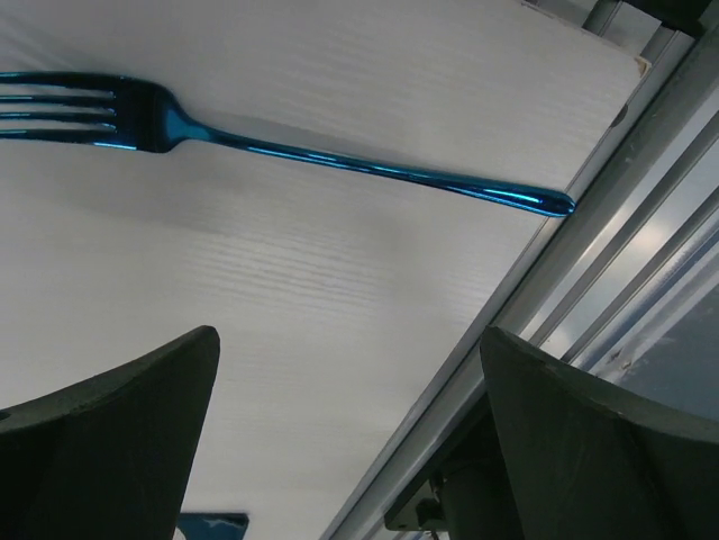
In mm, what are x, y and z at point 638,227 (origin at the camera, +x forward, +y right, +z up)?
(208, 133, 22)

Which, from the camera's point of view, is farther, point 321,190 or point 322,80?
point 321,190

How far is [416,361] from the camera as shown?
0.819 feet

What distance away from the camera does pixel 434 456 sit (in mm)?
308

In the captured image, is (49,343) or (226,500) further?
(226,500)

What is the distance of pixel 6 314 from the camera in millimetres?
189

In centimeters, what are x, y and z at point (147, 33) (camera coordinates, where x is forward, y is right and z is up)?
(13.3, -6.5, 7.3)

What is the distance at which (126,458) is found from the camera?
0.089 metres

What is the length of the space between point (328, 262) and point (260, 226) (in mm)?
35

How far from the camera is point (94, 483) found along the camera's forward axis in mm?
78

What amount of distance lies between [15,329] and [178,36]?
15.1 cm

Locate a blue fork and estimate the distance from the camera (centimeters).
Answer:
(337,163), 16.6 centimeters

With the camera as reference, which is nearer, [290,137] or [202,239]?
[290,137]

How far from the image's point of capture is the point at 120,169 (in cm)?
15.8

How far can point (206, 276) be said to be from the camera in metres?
0.192

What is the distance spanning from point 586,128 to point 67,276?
220mm

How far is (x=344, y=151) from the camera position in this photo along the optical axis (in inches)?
6.52

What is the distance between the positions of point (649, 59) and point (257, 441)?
0.281 m
